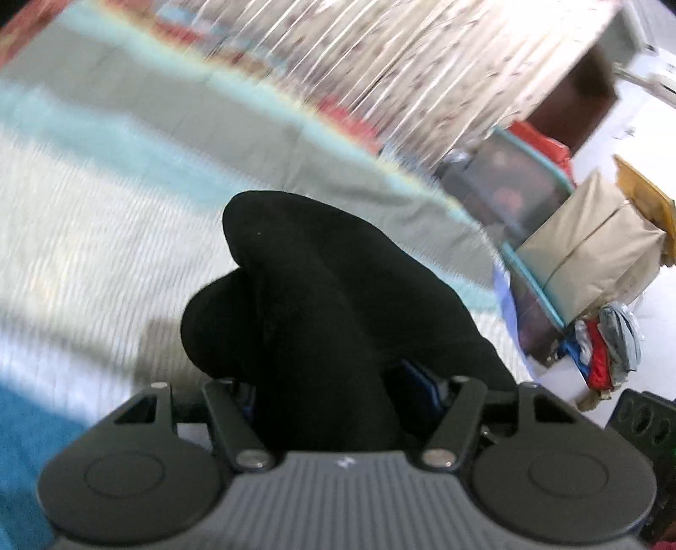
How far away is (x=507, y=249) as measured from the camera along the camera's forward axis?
0.97 m

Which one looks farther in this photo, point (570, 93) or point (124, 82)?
point (570, 93)

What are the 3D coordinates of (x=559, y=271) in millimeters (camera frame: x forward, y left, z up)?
(792, -644, 56)

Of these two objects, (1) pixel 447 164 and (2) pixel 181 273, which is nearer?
(2) pixel 181 273

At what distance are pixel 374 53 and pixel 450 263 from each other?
0.90 meters

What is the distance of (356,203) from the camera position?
0.61 metres

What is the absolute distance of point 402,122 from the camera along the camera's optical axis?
1256 mm

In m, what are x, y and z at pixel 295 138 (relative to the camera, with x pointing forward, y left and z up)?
(0.579, 0.102, 0.307)

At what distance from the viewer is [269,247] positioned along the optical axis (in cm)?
14.4

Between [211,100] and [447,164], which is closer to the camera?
[211,100]

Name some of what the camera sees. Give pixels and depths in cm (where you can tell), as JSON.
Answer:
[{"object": "wrapped parcel", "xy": [592, 250], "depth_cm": 71.8}, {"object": "clear storage bin", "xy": [516, 191]}, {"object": "black pants", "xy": [321, 305]}, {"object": "striped bed cover", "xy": [106, 212], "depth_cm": 27.2}]

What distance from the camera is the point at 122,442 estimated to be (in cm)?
5.5

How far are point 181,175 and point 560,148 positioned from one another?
4.515ft

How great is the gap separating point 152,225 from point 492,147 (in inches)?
54.98

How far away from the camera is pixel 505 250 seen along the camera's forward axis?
97.2 centimetres

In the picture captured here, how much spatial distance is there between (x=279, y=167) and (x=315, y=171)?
0.08 m

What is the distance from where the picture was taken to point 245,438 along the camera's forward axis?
6.6 centimetres

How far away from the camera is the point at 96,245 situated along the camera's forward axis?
0.24 metres
